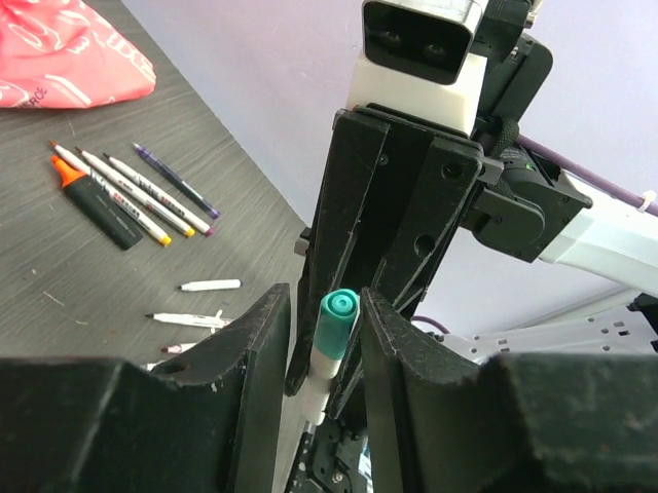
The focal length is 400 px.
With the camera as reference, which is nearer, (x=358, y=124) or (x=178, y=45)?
(x=358, y=124)

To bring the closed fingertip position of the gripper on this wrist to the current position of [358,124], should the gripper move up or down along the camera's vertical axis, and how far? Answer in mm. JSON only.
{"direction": "up", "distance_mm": 68}

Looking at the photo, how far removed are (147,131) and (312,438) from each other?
394mm

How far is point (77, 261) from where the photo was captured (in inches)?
12.91

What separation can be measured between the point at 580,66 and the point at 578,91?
32 mm

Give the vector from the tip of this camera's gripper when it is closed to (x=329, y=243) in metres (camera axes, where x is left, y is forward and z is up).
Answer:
(-0.002, 0.026, 0.019)

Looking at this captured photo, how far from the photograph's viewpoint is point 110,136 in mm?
419

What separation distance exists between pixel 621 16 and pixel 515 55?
422 mm

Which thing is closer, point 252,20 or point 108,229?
point 108,229

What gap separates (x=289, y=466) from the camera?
398 mm

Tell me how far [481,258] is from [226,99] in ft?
1.656

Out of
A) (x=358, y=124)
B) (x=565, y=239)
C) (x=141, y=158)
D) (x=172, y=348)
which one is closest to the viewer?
(x=358, y=124)

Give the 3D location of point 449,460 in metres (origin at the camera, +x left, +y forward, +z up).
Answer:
(-0.016, 0.052, -0.028)

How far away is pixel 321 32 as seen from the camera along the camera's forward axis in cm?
56.8

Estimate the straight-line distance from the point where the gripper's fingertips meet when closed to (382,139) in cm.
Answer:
6.8

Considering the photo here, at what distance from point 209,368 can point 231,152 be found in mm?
553

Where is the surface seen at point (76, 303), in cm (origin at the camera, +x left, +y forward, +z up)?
(19.7, 31.2, -4.3)

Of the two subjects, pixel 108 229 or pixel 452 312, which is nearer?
pixel 108 229

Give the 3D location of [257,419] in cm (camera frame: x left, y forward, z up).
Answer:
(1.4, 8.1, -3.4)

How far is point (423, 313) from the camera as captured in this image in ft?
2.589

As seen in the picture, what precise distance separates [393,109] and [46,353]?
282mm

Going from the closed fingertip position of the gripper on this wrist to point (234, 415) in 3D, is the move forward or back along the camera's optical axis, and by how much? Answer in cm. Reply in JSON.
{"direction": "back", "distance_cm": 8.8}

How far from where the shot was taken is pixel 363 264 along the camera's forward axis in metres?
0.192

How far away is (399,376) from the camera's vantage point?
7.0cm

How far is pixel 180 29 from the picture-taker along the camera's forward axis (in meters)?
0.599

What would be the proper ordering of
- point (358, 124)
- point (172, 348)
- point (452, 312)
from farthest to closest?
point (452, 312) → point (172, 348) → point (358, 124)

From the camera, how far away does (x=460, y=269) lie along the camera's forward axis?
0.727 metres
